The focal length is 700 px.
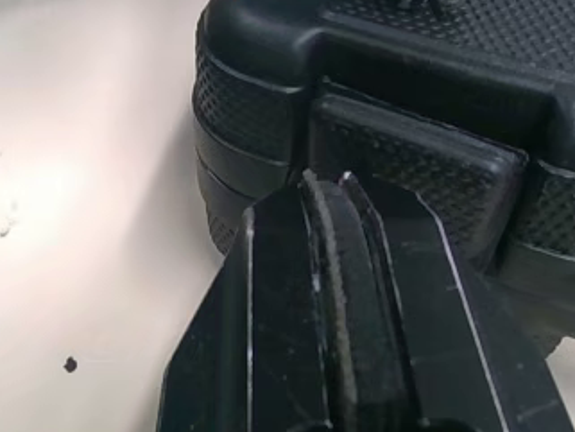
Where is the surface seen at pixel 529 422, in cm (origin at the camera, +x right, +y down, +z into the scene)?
(1.9, 1.7, 5.8)

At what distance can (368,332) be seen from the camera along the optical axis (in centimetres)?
6.2

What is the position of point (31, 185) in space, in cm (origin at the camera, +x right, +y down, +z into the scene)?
(-5.9, -0.7, 16.1)

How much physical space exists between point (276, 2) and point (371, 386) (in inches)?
2.30

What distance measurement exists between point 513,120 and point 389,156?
1.7cm

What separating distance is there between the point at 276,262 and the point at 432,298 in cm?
1.5

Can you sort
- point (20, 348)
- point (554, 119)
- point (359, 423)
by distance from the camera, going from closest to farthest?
point (359, 423), point (554, 119), point (20, 348)

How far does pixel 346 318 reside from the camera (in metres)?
0.063

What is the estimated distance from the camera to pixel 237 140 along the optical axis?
0.108m

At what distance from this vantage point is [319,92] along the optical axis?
97 mm

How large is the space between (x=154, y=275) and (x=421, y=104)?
7.4cm

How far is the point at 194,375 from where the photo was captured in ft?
0.205

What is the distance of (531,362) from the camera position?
6.3 cm

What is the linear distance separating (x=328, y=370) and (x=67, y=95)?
14.5cm

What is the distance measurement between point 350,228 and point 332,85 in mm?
28

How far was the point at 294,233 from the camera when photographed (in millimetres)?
75

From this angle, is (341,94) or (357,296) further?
(341,94)

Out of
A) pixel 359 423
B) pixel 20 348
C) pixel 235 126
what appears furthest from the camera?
pixel 20 348

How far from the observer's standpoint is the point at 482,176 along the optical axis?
89mm

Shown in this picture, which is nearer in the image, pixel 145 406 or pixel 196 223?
pixel 145 406

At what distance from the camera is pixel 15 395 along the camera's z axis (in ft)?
0.417

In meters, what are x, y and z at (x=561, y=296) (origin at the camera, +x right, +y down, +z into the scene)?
(0.038, 0.011, 0.099)

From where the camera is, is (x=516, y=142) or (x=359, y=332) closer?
(x=359, y=332)
